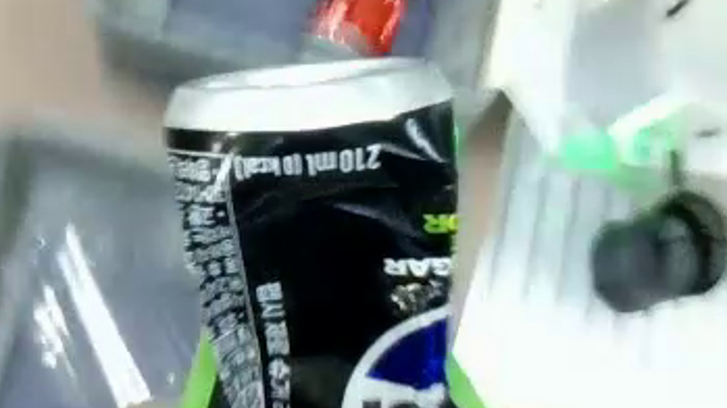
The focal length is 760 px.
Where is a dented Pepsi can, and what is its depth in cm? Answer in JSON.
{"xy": [315, 169], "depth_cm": 11.1}
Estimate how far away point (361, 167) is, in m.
0.111
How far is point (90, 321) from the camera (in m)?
0.416
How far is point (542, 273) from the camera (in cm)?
59.5
